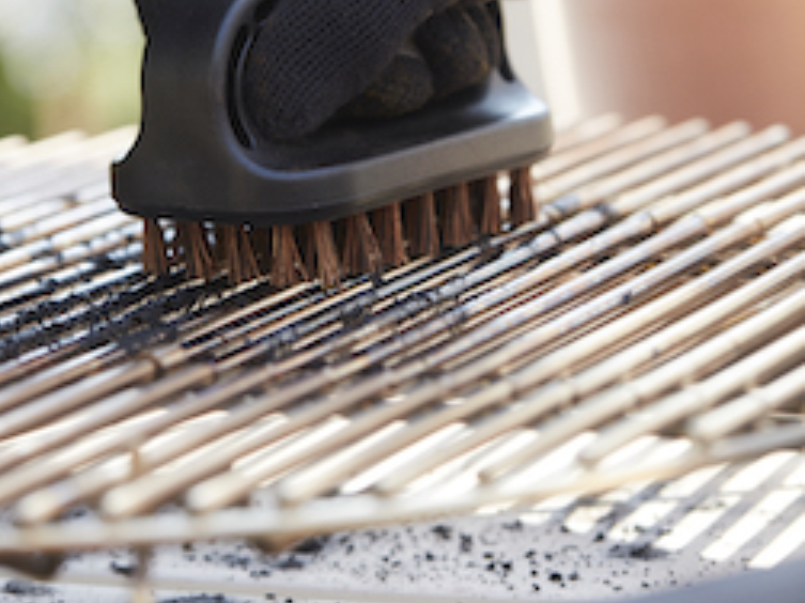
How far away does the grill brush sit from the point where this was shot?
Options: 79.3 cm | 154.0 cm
79.3 cm
